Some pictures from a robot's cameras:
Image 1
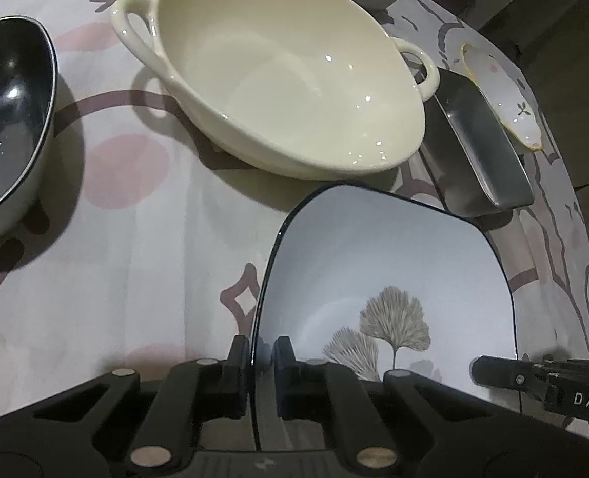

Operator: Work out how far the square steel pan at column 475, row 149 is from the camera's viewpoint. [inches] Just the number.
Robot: 13.4
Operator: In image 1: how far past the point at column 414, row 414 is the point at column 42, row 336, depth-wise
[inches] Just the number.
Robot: 2.4
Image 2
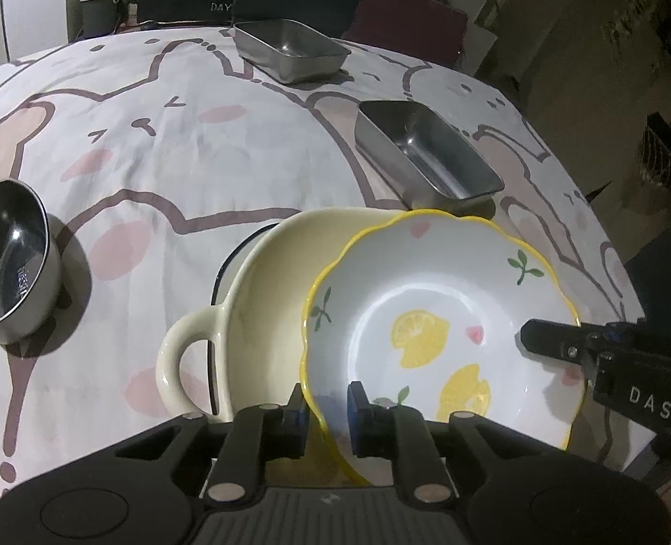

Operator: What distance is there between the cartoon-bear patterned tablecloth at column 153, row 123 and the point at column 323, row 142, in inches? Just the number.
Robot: 6.5
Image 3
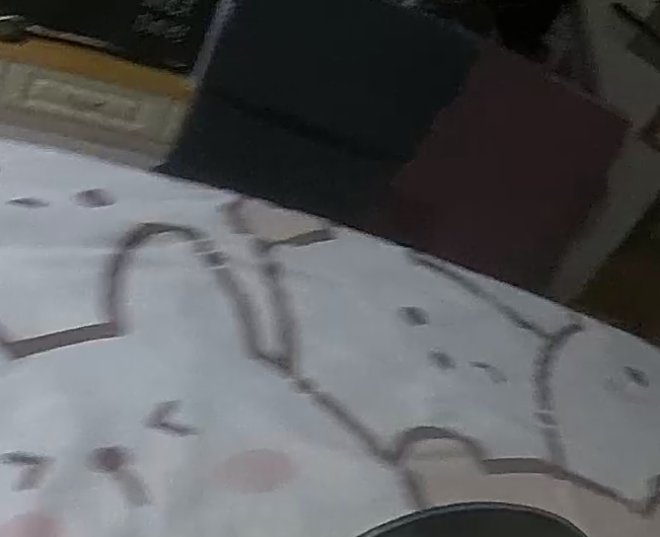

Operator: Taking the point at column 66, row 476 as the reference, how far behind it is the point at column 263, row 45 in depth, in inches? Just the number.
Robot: 31.9
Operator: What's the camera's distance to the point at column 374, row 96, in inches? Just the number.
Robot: 47.3
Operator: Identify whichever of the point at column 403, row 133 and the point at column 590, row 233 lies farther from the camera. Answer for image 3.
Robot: point at column 590, row 233
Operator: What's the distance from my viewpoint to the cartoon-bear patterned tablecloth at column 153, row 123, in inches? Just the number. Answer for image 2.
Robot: 11.0
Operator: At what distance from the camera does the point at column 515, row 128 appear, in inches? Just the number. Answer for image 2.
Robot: 20.8
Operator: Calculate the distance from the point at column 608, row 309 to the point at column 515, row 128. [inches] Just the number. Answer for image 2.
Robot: 14.0
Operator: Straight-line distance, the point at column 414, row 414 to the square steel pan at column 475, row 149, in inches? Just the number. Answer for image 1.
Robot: 13.1
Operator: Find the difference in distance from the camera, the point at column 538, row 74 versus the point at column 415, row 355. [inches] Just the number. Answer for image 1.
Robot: 83.9
